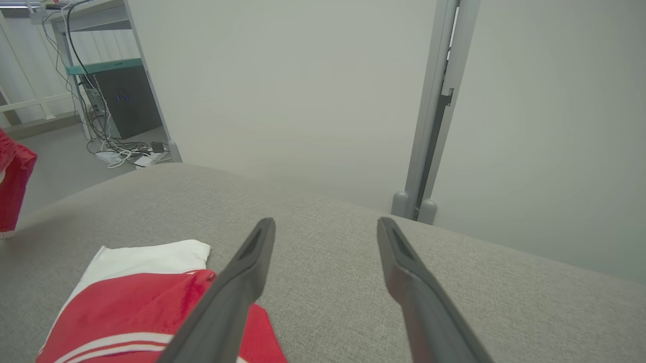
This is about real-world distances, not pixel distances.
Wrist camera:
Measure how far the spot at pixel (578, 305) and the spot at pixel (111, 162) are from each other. 2011 mm
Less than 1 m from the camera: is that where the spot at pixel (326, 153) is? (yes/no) yes
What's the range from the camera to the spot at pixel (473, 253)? 312 mm
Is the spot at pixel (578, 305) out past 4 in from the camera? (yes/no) yes
